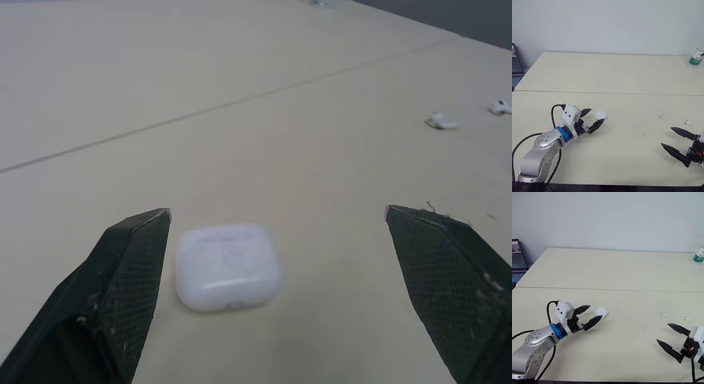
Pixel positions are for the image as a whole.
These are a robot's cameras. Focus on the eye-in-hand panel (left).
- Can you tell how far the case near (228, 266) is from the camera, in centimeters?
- About 16.0cm.
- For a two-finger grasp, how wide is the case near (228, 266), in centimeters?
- About 5.5cm.
